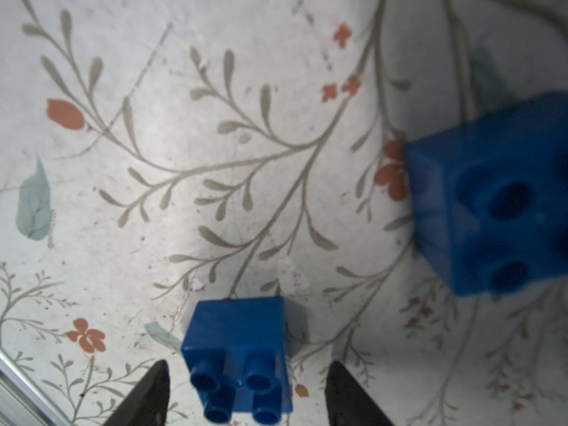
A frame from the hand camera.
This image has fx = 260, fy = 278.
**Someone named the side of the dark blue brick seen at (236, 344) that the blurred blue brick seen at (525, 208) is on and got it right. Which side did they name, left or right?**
Right.

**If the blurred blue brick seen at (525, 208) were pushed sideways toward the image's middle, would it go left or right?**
Left.

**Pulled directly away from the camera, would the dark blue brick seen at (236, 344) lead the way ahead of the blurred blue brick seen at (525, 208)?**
Yes.

